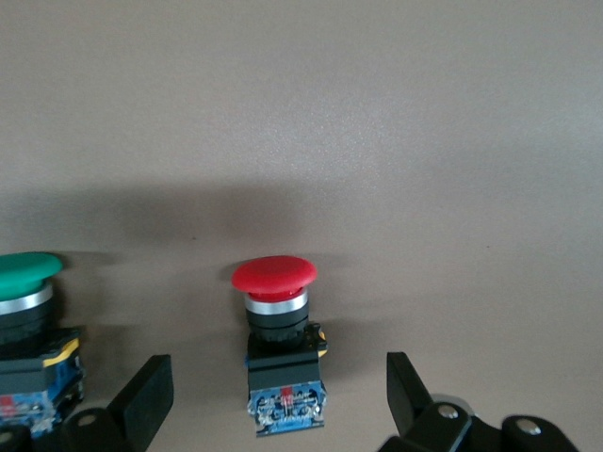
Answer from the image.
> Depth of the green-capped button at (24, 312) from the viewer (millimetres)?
155 millimetres.
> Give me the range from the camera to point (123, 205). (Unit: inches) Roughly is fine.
7 inches.
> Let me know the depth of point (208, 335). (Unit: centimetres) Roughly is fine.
19 centimetres.
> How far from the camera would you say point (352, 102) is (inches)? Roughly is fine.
7 inches.
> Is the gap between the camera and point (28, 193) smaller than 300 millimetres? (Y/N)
Y.
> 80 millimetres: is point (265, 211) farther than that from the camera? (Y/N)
Y.
